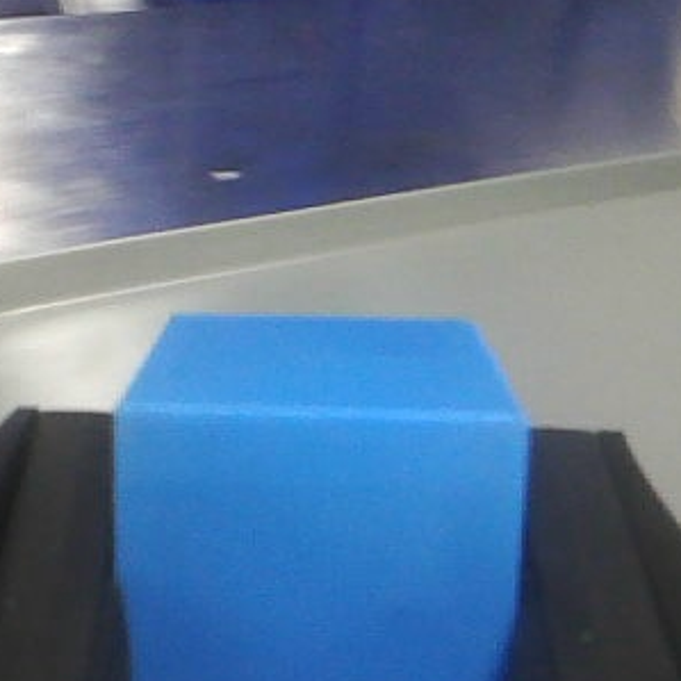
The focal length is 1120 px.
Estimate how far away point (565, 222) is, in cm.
44.3
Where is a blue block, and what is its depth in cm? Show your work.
Position in the image: (317, 550)
Opposite edges: (117, 547), (523, 553)
Span in the image = sqrt((523 - 117)^2 + (553 - 547)^2) = 406 px
Physical span: about 3.4 cm
Depth = focal length * physical span / span in the image = 1120 * 3.4 / 406 = 9.4 cm
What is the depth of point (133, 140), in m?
0.44
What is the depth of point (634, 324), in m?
0.41
